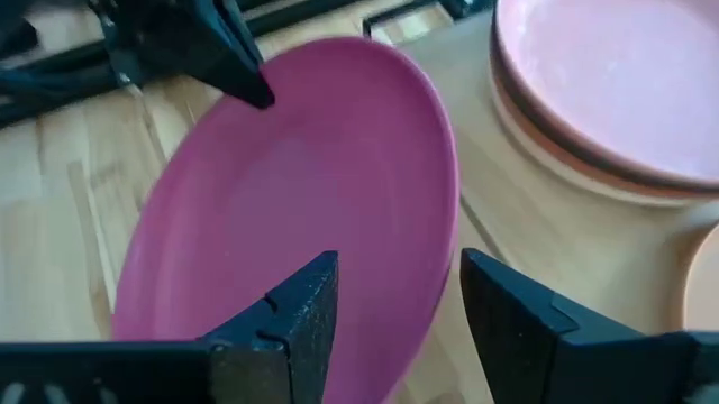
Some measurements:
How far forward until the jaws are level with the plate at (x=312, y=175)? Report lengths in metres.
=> roughly 0.079 metres
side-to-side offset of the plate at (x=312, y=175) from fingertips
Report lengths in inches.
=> 1.5 inches left
